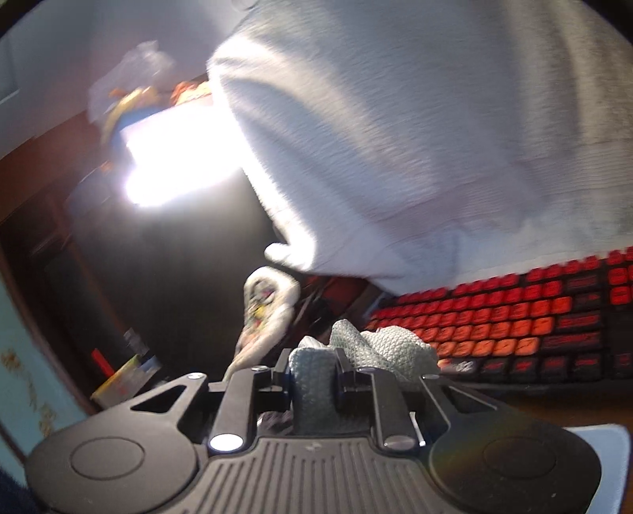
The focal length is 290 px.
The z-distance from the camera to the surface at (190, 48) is 41.7 centimeters.
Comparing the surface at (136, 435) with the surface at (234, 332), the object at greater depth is the surface at (234, 332).
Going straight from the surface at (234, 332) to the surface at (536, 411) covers 39.9 centimeters.
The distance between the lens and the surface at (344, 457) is 5.1 centimeters.
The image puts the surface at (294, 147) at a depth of 30.5 centimeters.
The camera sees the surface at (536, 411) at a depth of 13.1 centimeters.
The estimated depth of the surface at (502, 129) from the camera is 17.9 centimeters.
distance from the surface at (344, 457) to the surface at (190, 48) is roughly 69.6 centimeters
